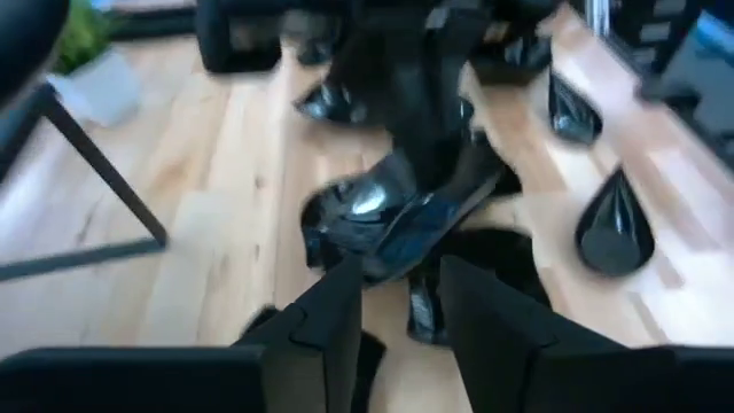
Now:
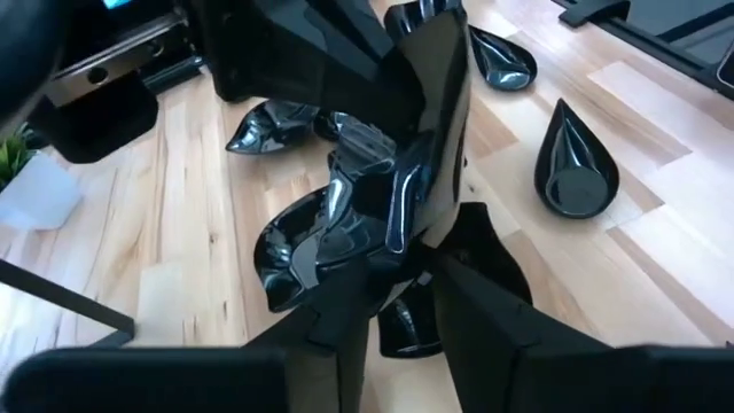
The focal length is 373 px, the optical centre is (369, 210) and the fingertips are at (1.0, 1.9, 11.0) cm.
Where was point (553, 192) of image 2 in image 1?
[589, 244]
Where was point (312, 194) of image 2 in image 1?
[364, 175]
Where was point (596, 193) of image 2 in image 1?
[627, 258]
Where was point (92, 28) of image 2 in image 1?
out of view
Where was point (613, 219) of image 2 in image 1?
[634, 285]
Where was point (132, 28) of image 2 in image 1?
out of view
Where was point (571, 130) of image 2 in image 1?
[621, 197]
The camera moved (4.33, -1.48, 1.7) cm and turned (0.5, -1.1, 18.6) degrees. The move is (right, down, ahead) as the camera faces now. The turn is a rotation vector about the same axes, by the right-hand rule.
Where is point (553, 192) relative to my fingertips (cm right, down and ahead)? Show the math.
Match in image 1: (589, 244)
Lens distortion: small
With the camera's turn undone = (589, 244) rotated by (-0.5, 1.1, -18.6) degrees = (599, 174)
Disparity in x = 599 − 553 = 46 px
Pixels from centre = 599 − 369 = 230 px
Depth = (focal length × move right − pixels from centre × move ahead) ÷ disparity = (373 × 4.33 − 230 × 1.7) ÷ 46 = (1615.09 − 391) ÷ 46 = 1224.09 ÷ 46 = 26.6 cm
Right of the camera = (x − centre x) × depth ÷ focal length = (553 − 369) × 26.6 ÷ 373 = 13.1 cm
Down from the camera = (y − centre y) × depth ÷ focal length = (192 − 210) × 26.6 ÷ 373 = -1.3 cm
From the fingertips = (right, down, depth) − fingertips = (13.1, -1.3, 26.6) − (1.0, 1.9, 11.0) = (12.1, -3.2, 15.6) cm
Between the fingers? no
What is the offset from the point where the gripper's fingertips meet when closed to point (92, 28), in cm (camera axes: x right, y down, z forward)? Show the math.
Match in image 1: out of view, so can't triangulate
Depth ≈ 11.8 cm
Right of the camera ≈ -8.9 cm
Down from the camera ≈ -5.9 cm
From the fingertips = (right, down, depth) − fingertips = (-8.9, -5.9, 11.8) − (1.0, 1.9, 11.0) = (-9.9, -7.8, 0.8) cm
Between the fingers? no
